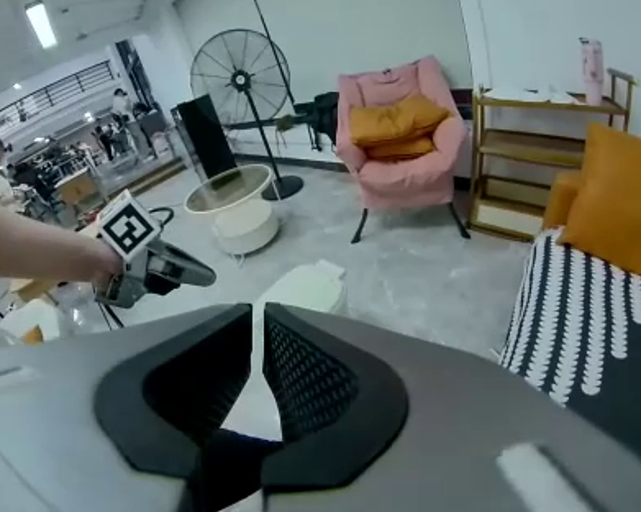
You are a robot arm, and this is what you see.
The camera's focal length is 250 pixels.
| the spot at (320,224) z distance from camera | 1.70 m |
| the spot at (184,168) depth from viewpoint | 3.56 m |
| lens-to-spot at (228,84) distance | 1.51 m |
| viewer distance to the spot at (431,210) | 1.53 m |
| range to the spot at (340,133) | 1.22 m |
